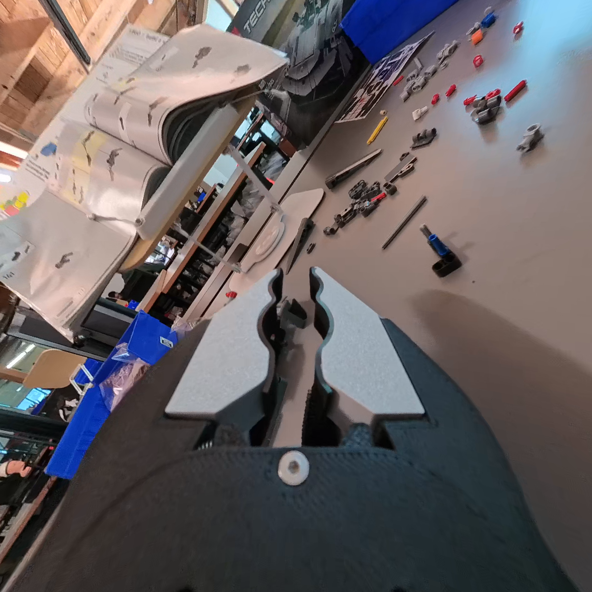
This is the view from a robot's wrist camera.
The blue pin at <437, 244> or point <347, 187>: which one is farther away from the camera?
point <347, 187>
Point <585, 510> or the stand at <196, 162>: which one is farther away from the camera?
stand at <196, 162>
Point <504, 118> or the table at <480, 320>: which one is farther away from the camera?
point <504, 118>
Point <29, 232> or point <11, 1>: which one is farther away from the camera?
point <11, 1>
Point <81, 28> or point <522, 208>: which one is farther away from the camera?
point <81, 28>
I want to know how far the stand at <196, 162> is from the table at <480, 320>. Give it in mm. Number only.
357
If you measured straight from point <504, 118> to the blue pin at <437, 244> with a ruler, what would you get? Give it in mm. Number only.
133
